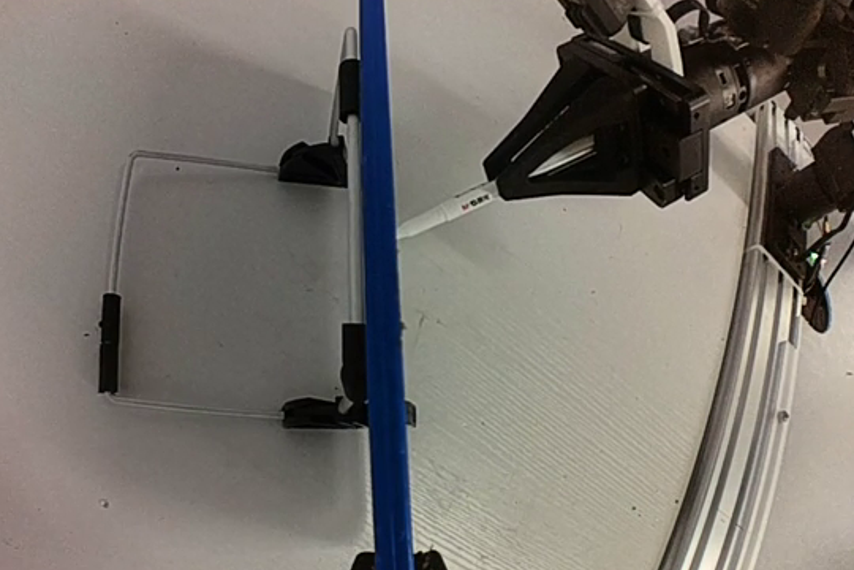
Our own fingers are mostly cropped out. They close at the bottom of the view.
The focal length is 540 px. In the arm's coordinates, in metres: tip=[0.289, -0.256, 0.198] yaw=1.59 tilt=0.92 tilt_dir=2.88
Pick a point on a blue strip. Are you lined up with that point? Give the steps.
Blue strip: pixel (388, 415)
Where the gripper would land, going straight down: (282, 536)
Gap right in the picture ≈ -0.011 m (as if seen from straight overhead; perspective puts the point's pixel right of the landing spot)
Gap up in the picture ≈ 0.025 m
Picture right, in the arm's axes = (cos(yaw), sin(yaw)) = (cos(1.59), sin(1.59)) = (-0.019, 1.000)
Picture up, in the arm's axes = (-sin(yaw), cos(yaw)) = (-1.000, -0.019)
Move = gap right × picture right + gap up × picture up = -0.011 × (-0.019, 1.000) + 0.025 × (-1.000, -0.019) = (-0.025, -0.011) m
Target = tip + move = (0.289, -0.256) + (-0.025, -0.011) = (0.264, -0.267) m
Length of the move = √((-0.025)² + (-0.011)²) = 0.027 m
Lined up (within 0.02 m)? 0.027 ≥ 0.02, so no
